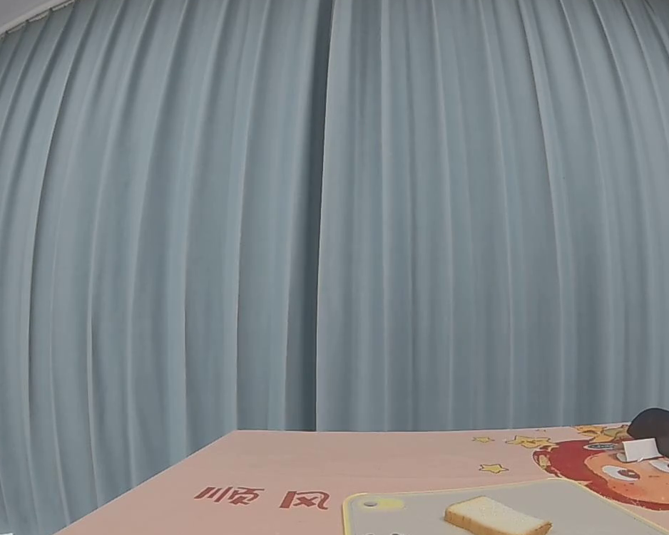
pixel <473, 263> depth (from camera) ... 118.5 cm
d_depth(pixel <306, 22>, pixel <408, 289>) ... 27.3 cm
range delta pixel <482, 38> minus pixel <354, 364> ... 24.5 cm
